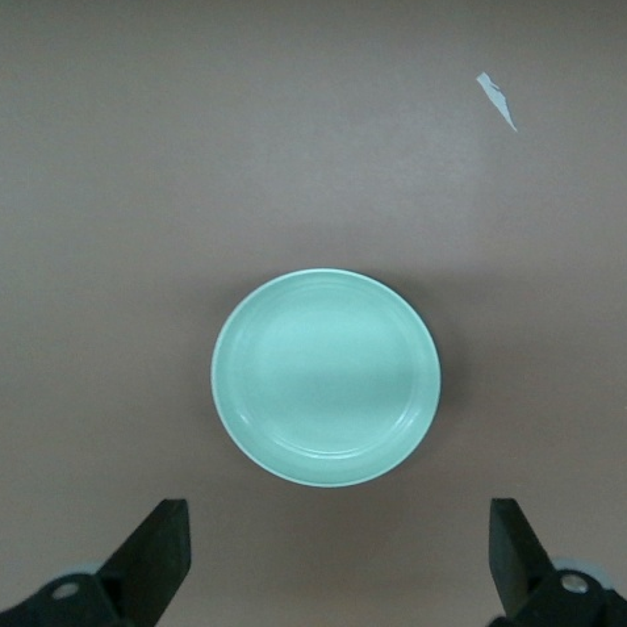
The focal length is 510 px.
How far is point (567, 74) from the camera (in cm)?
41.7
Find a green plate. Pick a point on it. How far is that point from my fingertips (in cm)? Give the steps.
Where the fingertips would meet: pixel (341, 509), depth ≈ 16.4 cm
Green plate: pixel (326, 363), depth ≈ 46.1 cm
Ahead = object depth - fingertip depth = 46.1 - 16.4 = 29.7 cm
Right of the fingertips ≈ -3.2 cm
Down from the fingertips ≈ -2.1 cm
Straight-line distance = sqrt(ahead^2 + right^2 + down^2) = sqrt(29.7^2 + (-3.2)^2 + (-2.1)^2) = 29.9 cm
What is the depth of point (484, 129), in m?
0.43
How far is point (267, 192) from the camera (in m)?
0.44
